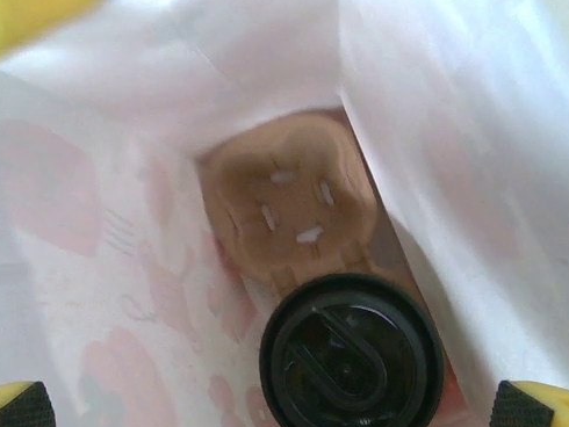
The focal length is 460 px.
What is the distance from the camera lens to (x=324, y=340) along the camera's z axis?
0.210 metres

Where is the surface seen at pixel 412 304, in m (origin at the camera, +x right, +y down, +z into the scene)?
(0.059, 0.042, 0.209)

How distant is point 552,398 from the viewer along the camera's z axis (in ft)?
0.263

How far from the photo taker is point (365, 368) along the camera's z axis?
20.5 centimetres

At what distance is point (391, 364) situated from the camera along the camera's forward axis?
0.204 metres

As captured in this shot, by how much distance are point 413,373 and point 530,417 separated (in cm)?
12.7

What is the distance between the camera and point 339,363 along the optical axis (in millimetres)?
208

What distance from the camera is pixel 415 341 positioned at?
0.204m

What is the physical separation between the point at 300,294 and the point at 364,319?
0.105ft

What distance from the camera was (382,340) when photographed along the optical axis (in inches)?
8.09

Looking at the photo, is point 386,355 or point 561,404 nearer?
point 561,404

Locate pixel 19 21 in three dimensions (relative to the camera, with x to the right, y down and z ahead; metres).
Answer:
(-0.055, -0.040, 0.093)

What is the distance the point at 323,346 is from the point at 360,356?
0.017m

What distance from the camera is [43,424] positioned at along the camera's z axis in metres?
0.089

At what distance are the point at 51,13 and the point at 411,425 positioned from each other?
0.666 feet
